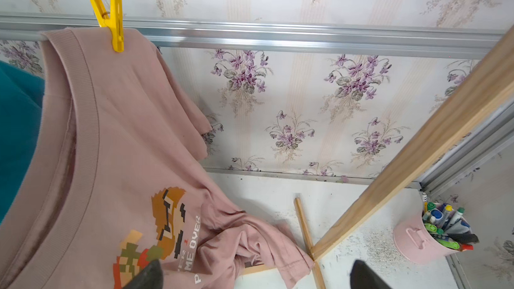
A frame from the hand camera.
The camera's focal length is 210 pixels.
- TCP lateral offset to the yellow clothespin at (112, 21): 14 centimetres left
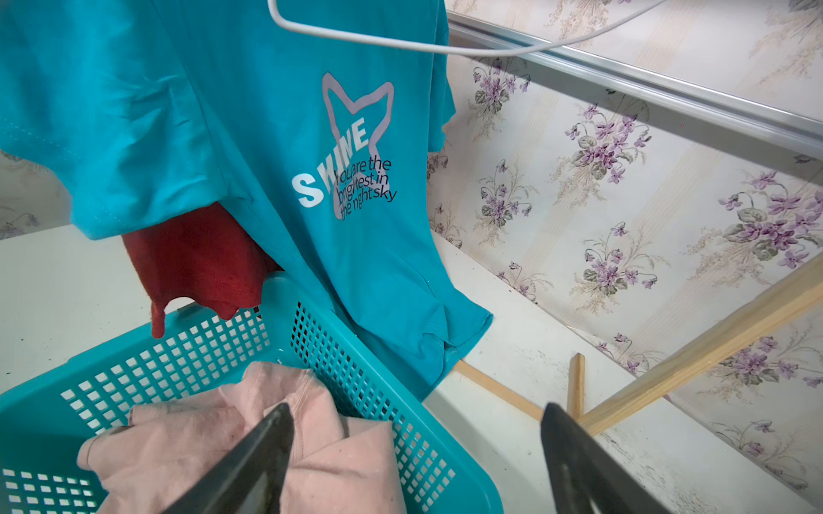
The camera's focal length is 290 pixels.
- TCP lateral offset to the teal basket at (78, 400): 30 centimetres left
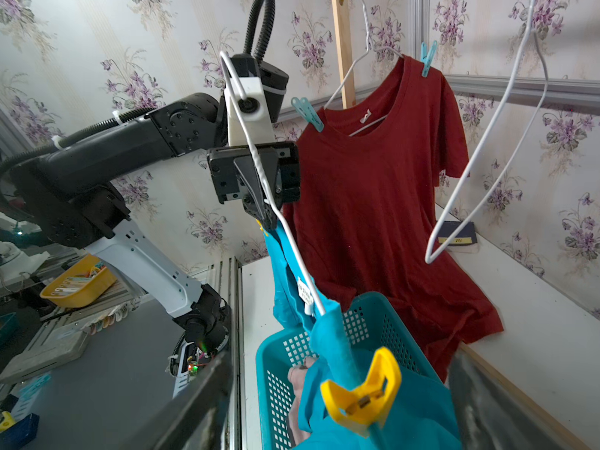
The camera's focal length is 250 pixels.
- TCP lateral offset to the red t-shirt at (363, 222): 5 centimetres right
